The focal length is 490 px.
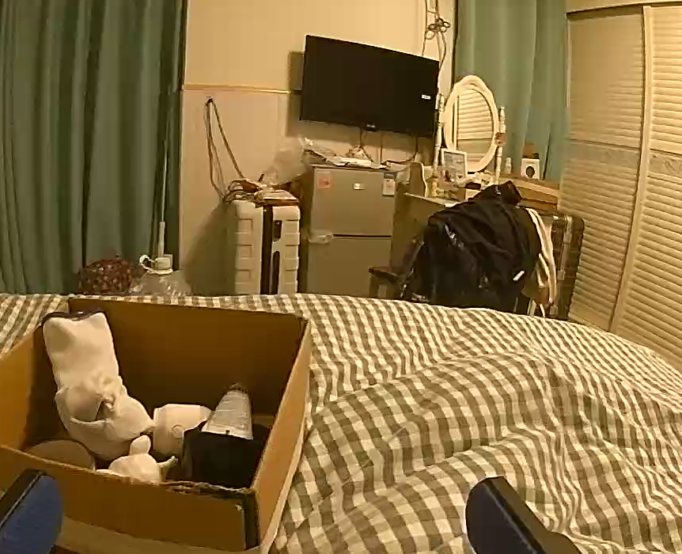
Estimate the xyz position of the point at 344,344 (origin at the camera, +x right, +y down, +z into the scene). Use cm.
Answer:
(0.5, 7.8, 56.4)

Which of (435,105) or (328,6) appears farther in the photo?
(435,105)

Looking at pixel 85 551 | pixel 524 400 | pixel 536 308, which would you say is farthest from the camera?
pixel 536 308

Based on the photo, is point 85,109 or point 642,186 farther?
point 642,186

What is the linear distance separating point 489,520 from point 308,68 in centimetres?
241.0

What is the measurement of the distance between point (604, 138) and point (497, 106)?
27.16 inches

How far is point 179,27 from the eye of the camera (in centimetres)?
204.8

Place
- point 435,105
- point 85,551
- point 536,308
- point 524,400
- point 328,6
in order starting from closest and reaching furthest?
point 85,551 → point 524,400 → point 536,308 → point 328,6 → point 435,105

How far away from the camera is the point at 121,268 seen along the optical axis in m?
2.219

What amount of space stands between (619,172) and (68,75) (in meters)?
2.969

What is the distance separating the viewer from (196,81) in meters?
2.159

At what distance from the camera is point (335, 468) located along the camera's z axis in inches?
14.17

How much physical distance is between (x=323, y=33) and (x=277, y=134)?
60.0cm

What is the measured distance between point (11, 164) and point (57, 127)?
0.287 m

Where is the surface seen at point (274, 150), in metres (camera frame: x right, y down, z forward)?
(-0.311, -0.626, 2.341)

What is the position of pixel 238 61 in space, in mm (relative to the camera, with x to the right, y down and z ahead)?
(-463, -1068, 2194)

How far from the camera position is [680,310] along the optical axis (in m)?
2.066

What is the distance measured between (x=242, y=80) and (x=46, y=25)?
1.026 m

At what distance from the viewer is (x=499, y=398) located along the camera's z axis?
421 mm

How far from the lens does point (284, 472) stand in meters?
0.288

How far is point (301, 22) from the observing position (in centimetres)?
223.8

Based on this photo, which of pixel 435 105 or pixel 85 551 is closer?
pixel 85 551

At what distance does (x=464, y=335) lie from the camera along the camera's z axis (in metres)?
0.678
